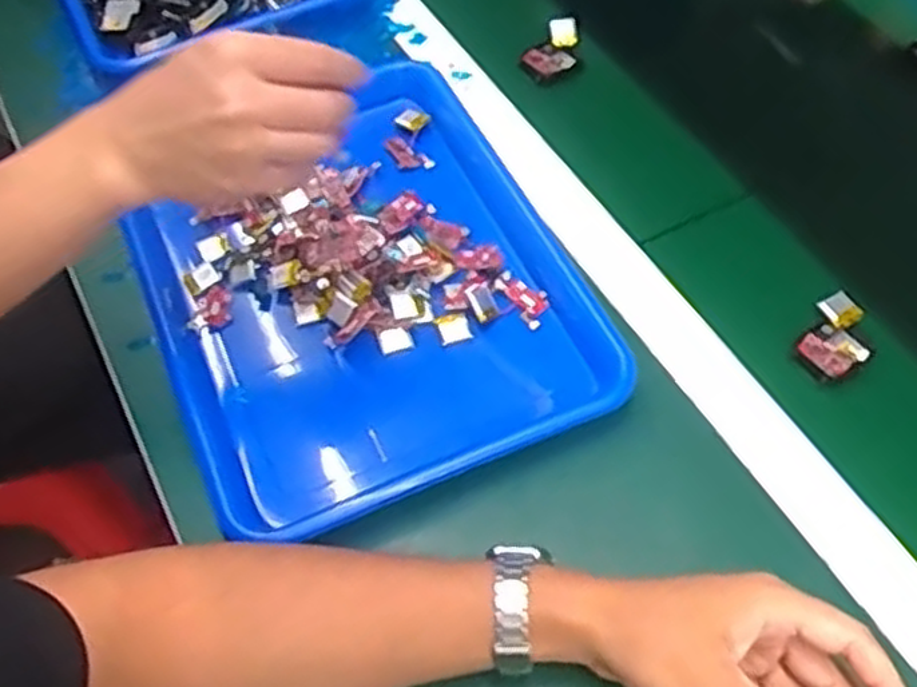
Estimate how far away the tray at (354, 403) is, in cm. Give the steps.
Edges: (198, 465), (597, 300)
Actual size ≈ 28.3 cm
Apparent size = √((597 - 198)² + (465 - 300)²) = 432 px
Focal length ≈ 930 px
Depth = focal length · actual size / apparent size = 930 · 28.3 / 432 = 60.9 cm
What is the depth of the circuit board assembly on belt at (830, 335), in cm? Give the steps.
Edges: (805, 366), (863, 309)
Actual size ≈ 5.0 cm
Apparent size = √((863 - 805)² + (366 - 309)²) = 81 px
Depth = focal length · actual size / apparent size = 930 · 5.0 / 81 = 57.4 cm
